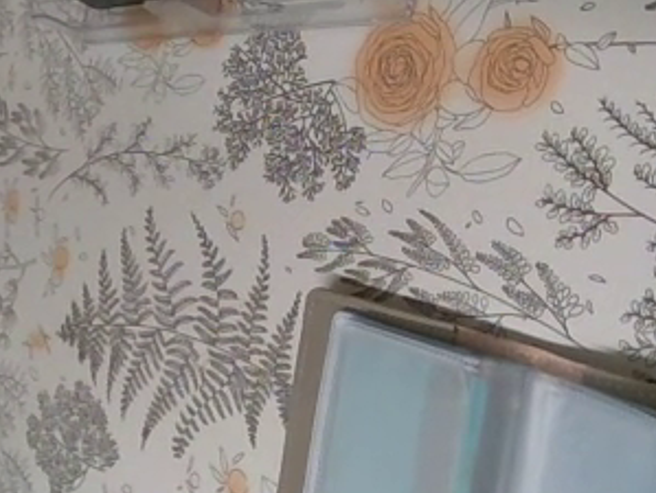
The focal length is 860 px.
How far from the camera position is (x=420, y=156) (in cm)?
28.1

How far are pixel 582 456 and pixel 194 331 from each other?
172 mm

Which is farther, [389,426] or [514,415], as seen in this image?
[389,426]

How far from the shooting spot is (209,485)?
13.25 inches

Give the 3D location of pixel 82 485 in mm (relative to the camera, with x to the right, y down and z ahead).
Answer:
(-113, 109, 392)

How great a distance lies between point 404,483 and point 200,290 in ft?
0.409

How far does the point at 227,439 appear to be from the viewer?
1.088 feet

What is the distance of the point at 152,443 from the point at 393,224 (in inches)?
5.97

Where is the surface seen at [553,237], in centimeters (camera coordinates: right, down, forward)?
(6.5, -0.3, 25.0)

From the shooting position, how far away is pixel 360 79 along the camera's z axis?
29.9cm

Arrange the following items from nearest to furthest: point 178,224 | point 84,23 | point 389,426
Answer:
point 389,426 < point 178,224 < point 84,23

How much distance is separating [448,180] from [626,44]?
2.62 inches

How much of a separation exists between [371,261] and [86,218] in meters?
0.172

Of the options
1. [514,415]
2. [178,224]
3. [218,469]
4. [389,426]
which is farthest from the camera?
[178,224]

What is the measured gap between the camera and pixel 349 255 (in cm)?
29.8

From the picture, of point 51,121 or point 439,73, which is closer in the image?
point 439,73

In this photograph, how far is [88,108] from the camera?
407 mm

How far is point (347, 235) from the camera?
11.77 inches

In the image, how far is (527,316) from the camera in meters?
0.254

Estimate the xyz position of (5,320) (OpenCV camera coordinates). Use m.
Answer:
(-0.171, 0.039, 0.446)

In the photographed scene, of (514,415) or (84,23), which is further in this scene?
(84,23)

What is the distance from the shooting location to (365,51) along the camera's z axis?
298mm

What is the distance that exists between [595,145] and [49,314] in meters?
0.283
